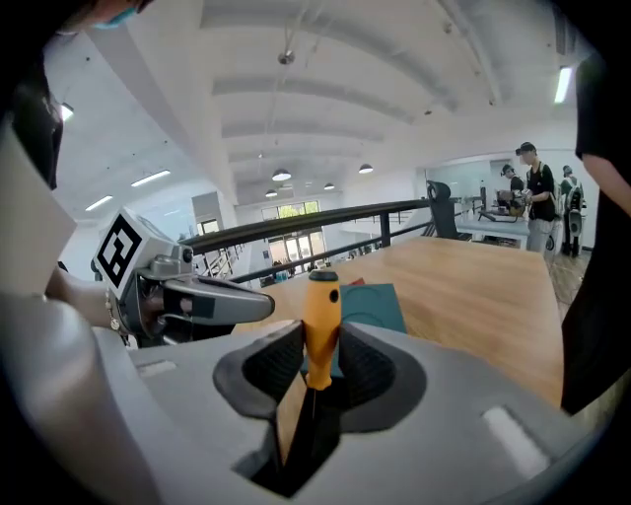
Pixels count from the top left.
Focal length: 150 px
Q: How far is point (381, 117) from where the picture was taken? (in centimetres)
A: Approximately 327.2 centimetres.
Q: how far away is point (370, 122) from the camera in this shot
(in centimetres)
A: Somewhere near 348.5 centimetres.
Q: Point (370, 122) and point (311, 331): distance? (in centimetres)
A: It's about 530.4 centimetres.
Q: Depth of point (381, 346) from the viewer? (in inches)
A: 2.5 inches.
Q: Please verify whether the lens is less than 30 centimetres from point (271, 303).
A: Yes.
